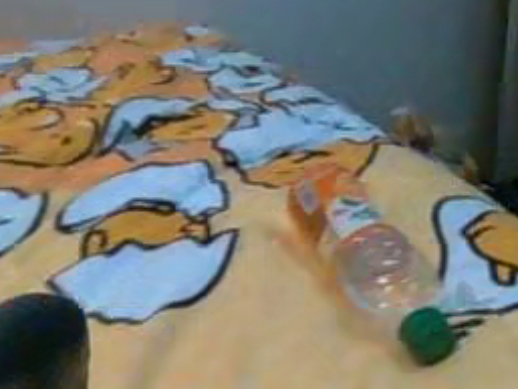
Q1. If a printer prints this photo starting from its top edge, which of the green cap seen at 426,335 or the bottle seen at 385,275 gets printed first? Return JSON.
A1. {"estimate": "the bottle"}

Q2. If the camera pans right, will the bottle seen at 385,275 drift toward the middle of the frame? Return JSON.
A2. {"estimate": "yes"}

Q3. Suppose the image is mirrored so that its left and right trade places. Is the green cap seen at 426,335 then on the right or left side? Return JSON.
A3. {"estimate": "left"}

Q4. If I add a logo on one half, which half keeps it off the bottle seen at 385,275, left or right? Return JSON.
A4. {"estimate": "left"}

